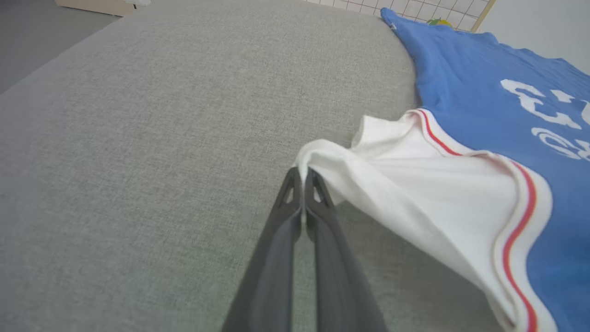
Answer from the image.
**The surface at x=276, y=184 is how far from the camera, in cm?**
14.7 centimetres.

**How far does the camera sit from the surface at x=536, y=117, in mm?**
203 millimetres.

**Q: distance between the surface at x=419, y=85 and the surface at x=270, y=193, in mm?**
179 millimetres.

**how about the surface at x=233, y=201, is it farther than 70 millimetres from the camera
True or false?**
True.

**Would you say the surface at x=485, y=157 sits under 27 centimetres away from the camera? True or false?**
True.

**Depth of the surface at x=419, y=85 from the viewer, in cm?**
21.3 centimetres.

